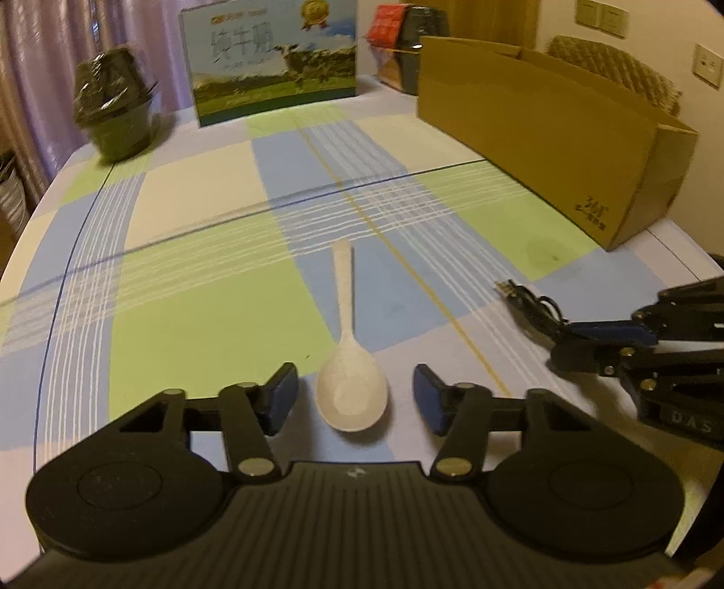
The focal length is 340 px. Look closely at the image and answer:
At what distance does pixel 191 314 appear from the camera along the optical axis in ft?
0.676

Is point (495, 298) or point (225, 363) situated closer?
point (225, 363)

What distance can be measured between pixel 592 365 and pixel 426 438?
0.098 m

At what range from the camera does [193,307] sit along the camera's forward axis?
21.0cm

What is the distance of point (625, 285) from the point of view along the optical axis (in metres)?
0.218

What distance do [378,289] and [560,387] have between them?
5.15 inches

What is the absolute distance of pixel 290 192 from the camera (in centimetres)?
30.4

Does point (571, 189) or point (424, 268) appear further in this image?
point (571, 189)

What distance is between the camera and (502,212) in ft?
0.931

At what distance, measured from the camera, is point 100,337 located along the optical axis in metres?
0.189

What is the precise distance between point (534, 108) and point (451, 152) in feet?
0.409

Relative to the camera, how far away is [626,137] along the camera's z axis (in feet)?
0.600

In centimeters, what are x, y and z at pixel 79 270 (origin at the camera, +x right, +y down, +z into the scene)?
(-25.9, -1.7, 23.6)

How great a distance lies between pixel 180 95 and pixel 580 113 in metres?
1.443

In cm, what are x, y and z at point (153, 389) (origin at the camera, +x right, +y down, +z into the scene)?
(-11.9, 5.9, 16.6)

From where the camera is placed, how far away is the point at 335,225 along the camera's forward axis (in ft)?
0.883

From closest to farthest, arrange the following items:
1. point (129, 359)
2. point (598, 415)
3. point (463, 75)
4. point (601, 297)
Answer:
point (598, 415) < point (129, 359) < point (601, 297) < point (463, 75)

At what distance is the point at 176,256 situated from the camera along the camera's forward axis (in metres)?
0.246

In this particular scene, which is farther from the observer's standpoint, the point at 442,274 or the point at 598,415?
the point at 442,274

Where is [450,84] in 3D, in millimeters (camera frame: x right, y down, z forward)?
(116, -253, 353)

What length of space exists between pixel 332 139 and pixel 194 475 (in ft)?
1.309

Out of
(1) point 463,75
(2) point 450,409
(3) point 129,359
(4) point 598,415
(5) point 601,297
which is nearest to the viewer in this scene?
(2) point 450,409

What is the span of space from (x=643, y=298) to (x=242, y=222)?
0.352 metres
